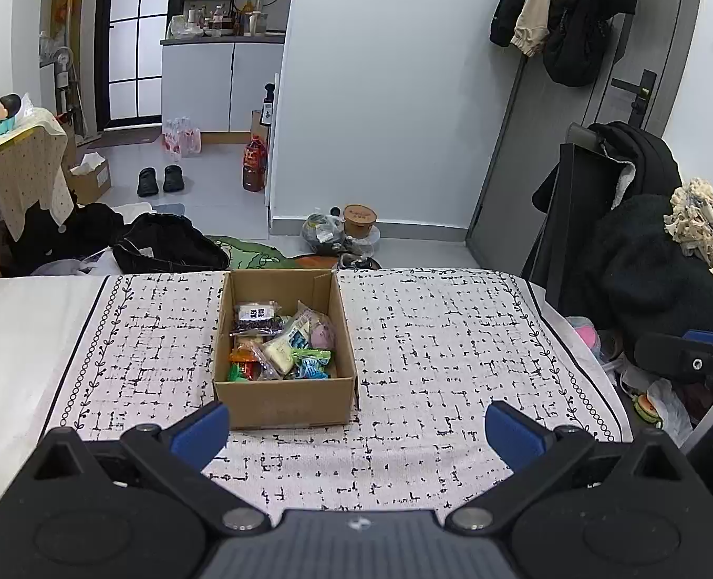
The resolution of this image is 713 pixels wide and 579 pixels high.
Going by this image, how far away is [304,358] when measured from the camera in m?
0.479

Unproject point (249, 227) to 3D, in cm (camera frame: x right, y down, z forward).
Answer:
(-46.5, -27.4, 165.9)

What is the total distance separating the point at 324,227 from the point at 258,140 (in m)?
0.689

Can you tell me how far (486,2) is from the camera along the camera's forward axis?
3.728 ft

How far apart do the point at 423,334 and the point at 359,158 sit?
110.1cm

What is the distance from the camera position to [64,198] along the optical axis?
91.1cm

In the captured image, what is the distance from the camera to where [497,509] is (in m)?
0.060

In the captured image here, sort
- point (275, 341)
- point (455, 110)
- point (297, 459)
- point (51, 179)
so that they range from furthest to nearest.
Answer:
1. point (455, 110)
2. point (51, 179)
3. point (275, 341)
4. point (297, 459)

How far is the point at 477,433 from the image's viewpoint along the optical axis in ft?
1.562

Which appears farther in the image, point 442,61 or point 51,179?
point 442,61

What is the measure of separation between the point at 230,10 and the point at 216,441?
2950mm

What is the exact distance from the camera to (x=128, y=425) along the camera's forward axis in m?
0.401

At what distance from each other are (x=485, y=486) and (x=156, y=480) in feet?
1.370

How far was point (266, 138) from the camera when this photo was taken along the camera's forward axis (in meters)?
1.782

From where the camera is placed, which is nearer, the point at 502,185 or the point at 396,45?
the point at 396,45

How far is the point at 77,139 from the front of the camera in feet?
7.516

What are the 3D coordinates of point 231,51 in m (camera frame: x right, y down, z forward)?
(-0.785, -1.520, 2.059)

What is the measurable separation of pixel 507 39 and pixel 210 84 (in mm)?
1854

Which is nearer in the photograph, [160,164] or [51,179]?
[51,179]

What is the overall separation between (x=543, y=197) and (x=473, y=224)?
36.01 inches

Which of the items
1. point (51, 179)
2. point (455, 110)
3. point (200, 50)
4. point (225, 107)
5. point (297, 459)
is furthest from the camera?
point (225, 107)

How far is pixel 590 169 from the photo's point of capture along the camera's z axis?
60.6 centimetres

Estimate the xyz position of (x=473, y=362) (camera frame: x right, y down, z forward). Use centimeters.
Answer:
(17.9, 11.1, 57.2)
